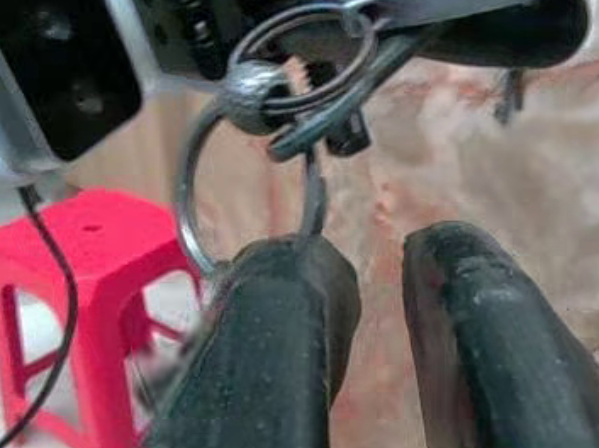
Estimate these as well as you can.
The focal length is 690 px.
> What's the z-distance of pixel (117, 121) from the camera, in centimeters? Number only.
19.3
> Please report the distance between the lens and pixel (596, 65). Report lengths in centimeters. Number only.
50.5
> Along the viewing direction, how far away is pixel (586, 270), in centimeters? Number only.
55.2
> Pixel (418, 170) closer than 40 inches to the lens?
Yes.
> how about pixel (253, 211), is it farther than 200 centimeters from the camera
No.
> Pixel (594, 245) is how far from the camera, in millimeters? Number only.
541
